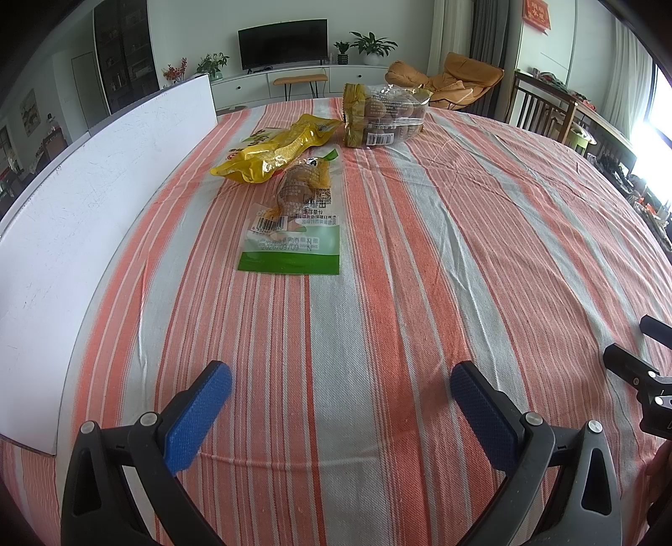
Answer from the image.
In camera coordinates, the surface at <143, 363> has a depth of 11.2 cm.
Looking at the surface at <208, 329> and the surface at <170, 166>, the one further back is the surface at <170, 166>.
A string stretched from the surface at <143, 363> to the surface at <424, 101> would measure 34.3 cm.
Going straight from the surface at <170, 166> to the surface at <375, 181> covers 24.1 cm.
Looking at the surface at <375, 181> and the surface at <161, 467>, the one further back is the surface at <375, 181>.
